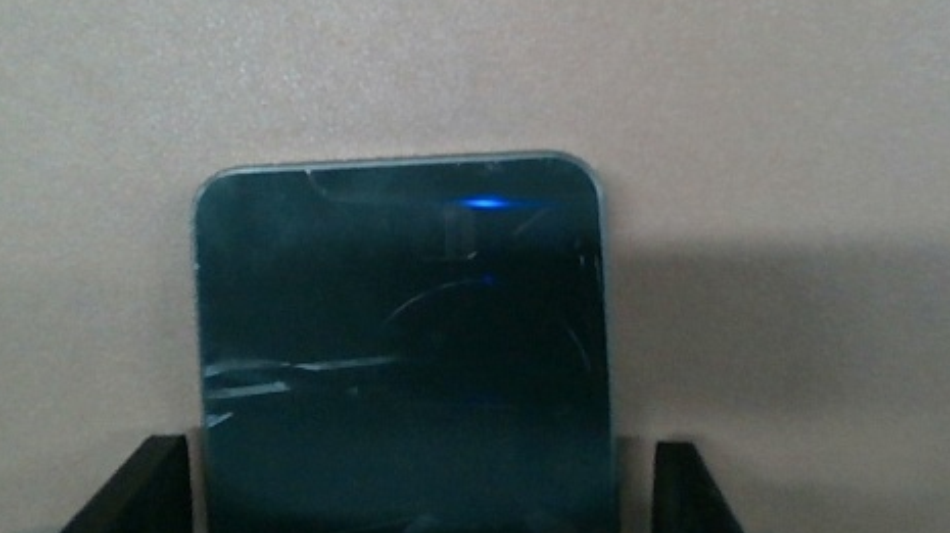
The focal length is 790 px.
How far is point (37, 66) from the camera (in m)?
0.154
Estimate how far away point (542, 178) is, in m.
0.138
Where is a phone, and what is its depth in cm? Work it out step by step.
Location: (409, 460)
Opposite edges: (203, 400), (607, 385)
Apparent span = sqrt((607 - 203)^2 + (400 - 385)^2) = 404 px
True span: about 7.1 cm
Distance = focal length * true span / apparent span = 790 * 7.1 / 404 = 13.9 cm
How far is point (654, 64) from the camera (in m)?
0.151
